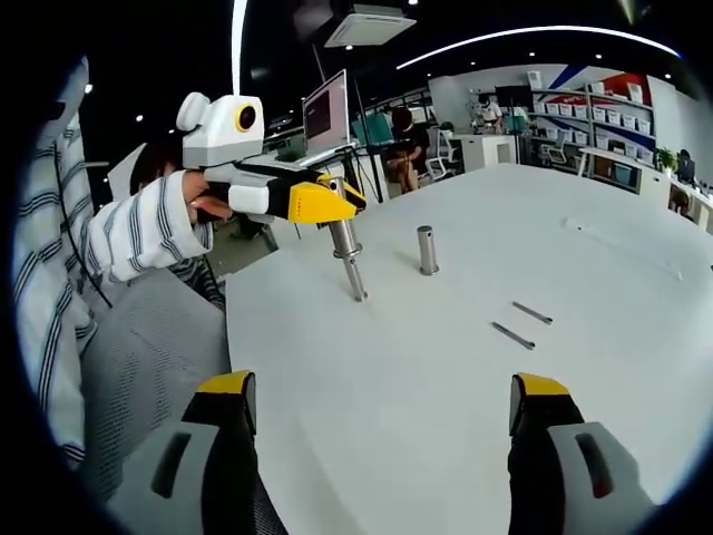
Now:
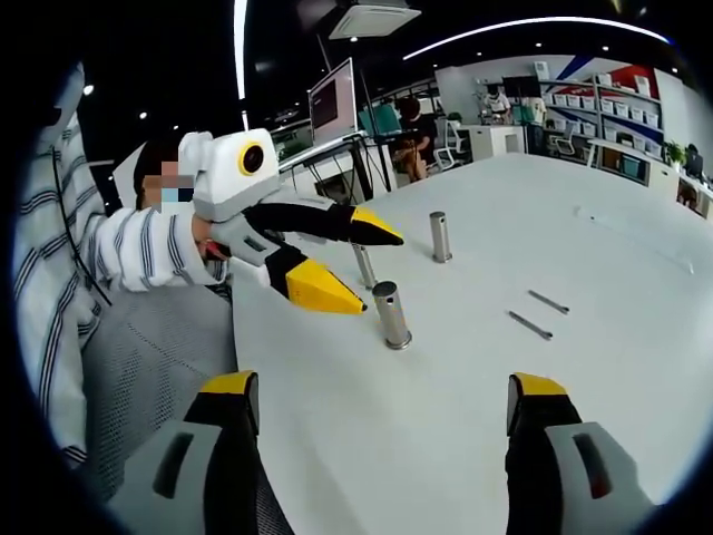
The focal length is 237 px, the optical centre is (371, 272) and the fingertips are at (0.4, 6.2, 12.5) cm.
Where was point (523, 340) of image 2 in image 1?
[507, 350]
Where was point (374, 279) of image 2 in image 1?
[363, 290]
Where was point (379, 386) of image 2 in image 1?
[371, 390]
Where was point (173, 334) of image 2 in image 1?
[168, 336]
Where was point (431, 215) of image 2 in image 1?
[419, 229]
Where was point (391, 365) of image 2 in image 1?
[382, 371]
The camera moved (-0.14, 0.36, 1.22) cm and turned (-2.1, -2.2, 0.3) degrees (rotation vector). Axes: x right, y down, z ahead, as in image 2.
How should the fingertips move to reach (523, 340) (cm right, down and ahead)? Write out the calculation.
Same point in image 1: (507, 350)
Lens distortion: too large to triangulate
Depth: about 17.3 cm
Right of the camera: about 13.5 cm
Down from the camera: about 6.0 cm
From the fingertips = (right, down, depth) - fingertips = (13.5, 6.0, 17.3) - (0.4, 6.2, 12.5) = (13.1, -0.2, 4.8) cm
Between the fingers? no
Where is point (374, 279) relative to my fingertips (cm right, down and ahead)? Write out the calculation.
Same point in image 1: (363, 290)
Lens distortion: small
With the camera's turn undone = (363, 290) rotated by (2.1, 2.2, -0.3) degrees = (372, 281)
Shift in x = 372 - 374 = -2 px, too small to triangulate
Depth: about 28.8 cm
Right of the camera = (x - centre x) * depth / focal length = (374 - 371) * 28.8 / 237 = 0.4 cm
Down from the camera = (y - centre y) * depth / focal length = (279 - 272) * 28.8 / 237 = 0.9 cm
From the fingertips = (right, down, depth) - fingertips = (0.4, 0.9, 28.8) - (0.4, 6.2, 12.5) = (0.0, -5.3, 16.3) cm
Between the fingers? no
